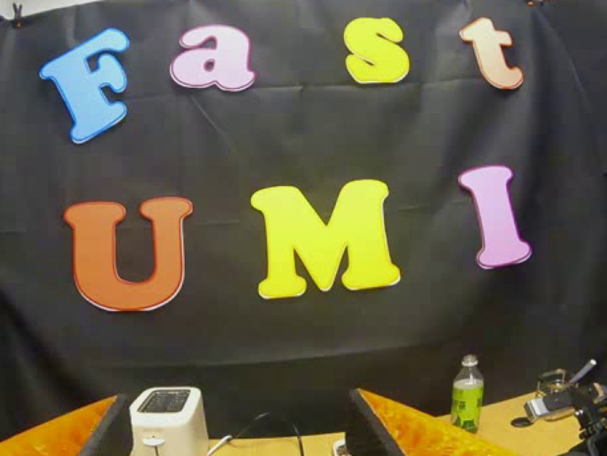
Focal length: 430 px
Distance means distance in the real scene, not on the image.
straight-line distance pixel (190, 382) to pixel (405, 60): 112 cm.
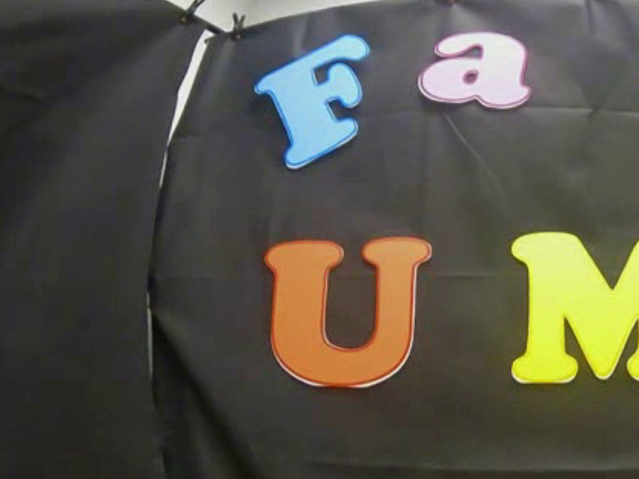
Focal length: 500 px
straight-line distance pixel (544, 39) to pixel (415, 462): 101 cm.
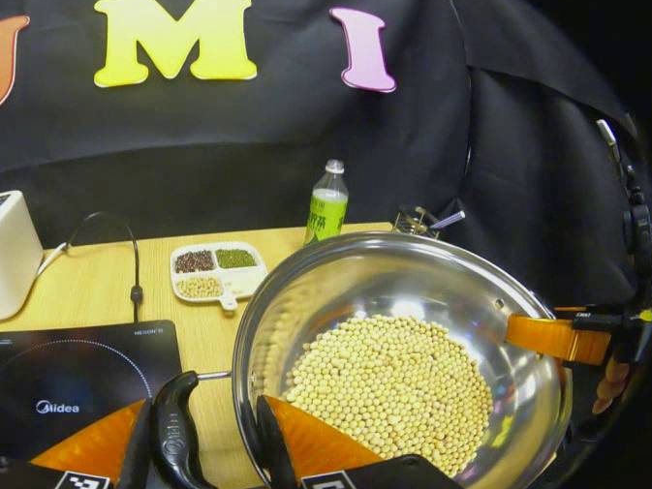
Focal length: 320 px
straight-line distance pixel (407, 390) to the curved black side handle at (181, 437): 18 cm.
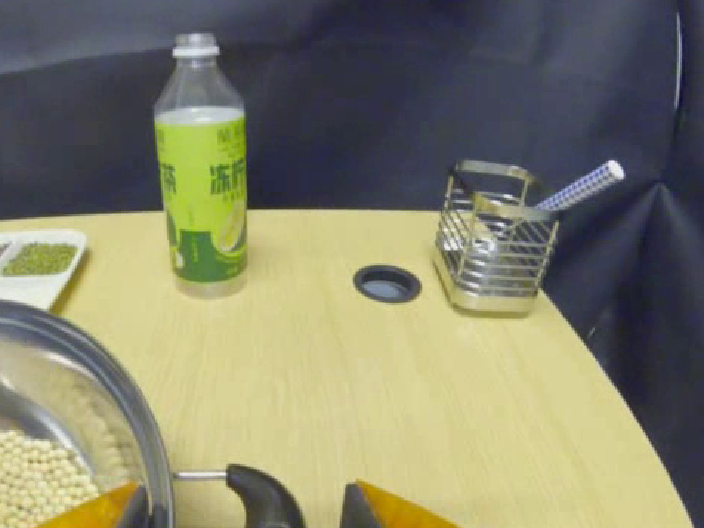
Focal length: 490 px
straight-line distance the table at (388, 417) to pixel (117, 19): 57 cm.
